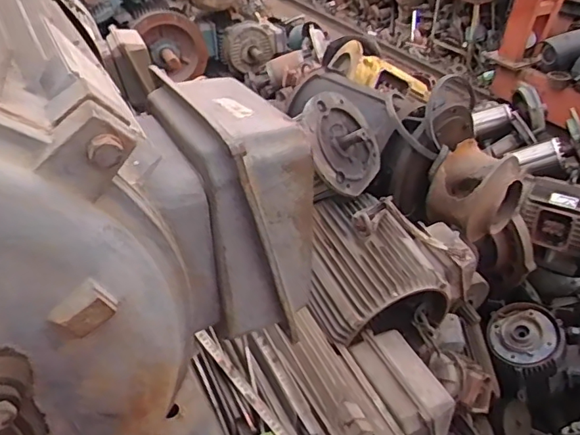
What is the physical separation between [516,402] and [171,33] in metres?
2.325

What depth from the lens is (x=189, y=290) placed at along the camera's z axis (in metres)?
0.445

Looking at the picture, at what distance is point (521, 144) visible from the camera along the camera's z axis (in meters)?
1.905

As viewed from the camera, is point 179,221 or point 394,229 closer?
point 179,221

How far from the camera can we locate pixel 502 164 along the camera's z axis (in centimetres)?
116.6

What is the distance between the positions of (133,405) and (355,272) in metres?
0.690

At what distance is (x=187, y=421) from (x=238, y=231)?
12.33 inches

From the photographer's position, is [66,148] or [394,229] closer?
[66,148]

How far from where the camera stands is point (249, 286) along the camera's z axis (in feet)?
1.615

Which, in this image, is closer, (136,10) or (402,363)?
(402,363)

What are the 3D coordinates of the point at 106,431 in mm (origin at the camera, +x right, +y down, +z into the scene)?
(-139, 162, 400)

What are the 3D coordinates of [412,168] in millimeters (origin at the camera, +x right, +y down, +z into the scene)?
(289, -115, 1192)

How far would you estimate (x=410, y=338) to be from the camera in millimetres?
1149

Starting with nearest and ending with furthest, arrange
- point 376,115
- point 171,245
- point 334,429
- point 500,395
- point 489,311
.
1. point 171,245
2. point 334,429
3. point 376,115
4. point 500,395
5. point 489,311

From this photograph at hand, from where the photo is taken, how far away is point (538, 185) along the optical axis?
156.4 cm

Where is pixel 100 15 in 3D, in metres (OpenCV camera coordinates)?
(-0.901, -0.965, 2.519)

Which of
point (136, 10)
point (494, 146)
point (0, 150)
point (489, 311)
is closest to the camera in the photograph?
point (0, 150)

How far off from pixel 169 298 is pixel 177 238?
0.175 feet

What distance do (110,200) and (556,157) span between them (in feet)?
5.601

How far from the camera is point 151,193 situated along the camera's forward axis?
42.5cm

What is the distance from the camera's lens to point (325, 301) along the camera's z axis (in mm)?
1054

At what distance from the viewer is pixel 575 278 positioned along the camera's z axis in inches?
60.56

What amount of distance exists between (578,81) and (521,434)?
1779 mm
